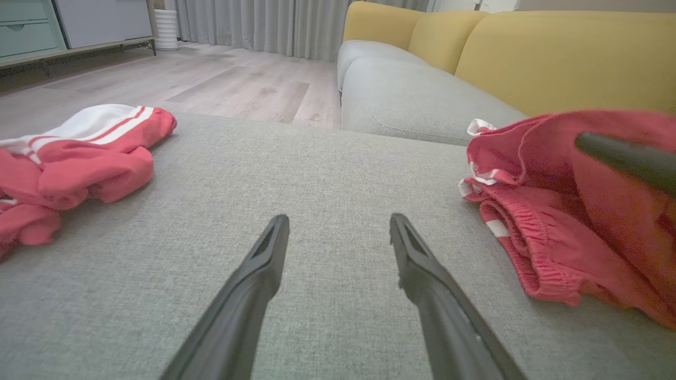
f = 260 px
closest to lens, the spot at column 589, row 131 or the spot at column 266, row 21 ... the spot at column 589, row 131
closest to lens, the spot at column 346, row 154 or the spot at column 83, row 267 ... the spot at column 83, row 267
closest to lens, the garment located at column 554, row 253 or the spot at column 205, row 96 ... the garment located at column 554, row 253
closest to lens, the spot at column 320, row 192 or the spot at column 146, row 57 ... the spot at column 320, row 192
